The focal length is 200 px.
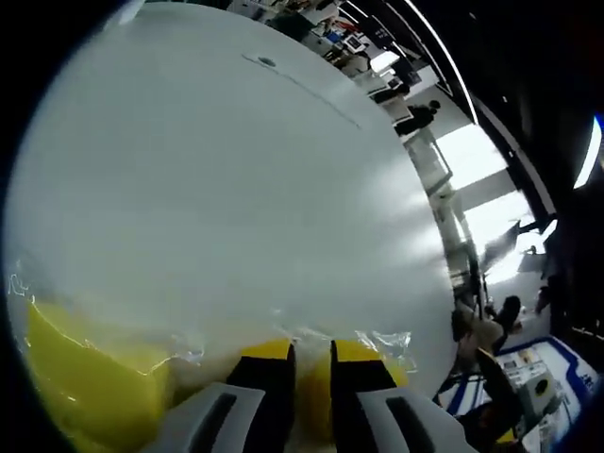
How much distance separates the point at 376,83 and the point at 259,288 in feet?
8.629

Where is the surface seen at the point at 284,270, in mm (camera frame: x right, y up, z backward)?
(-19, -17, -136)

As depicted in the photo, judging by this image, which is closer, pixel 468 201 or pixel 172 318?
pixel 172 318

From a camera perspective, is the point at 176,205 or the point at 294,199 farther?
the point at 294,199

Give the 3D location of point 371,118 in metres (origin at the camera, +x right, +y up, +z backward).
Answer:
(0.181, 0.389, -0.503)

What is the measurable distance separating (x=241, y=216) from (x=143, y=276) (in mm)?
73

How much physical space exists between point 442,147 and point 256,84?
5328 millimetres

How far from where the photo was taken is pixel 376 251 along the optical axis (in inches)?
9.01

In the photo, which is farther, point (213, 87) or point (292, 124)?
point (292, 124)

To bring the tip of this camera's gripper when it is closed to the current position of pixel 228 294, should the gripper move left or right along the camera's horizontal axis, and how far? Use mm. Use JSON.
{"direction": "left", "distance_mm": 45}

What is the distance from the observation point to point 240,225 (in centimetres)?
12.3

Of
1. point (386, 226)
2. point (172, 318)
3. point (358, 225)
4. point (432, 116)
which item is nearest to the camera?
point (172, 318)

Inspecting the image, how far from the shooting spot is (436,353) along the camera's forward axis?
0.296 m

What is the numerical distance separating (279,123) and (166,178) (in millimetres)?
142

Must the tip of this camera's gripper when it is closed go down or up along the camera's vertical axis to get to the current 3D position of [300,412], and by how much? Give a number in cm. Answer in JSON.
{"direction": "down", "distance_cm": 6.2}

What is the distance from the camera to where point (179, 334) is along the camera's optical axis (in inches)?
3.07

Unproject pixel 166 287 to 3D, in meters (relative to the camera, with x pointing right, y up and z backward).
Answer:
(-0.075, -0.022, -0.081)

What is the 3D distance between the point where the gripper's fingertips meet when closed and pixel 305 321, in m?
0.010

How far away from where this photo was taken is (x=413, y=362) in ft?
0.735

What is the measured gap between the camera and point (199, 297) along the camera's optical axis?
0.092 meters

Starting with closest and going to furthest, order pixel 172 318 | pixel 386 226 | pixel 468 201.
pixel 172 318, pixel 386 226, pixel 468 201

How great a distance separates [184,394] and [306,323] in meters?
0.095

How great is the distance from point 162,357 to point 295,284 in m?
0.100

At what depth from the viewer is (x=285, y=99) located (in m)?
0.214

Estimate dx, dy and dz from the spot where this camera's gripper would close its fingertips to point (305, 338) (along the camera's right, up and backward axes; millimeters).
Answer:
(-2, -14, -4)

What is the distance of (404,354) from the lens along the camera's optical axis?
210 millimetres

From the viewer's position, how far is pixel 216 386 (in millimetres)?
56
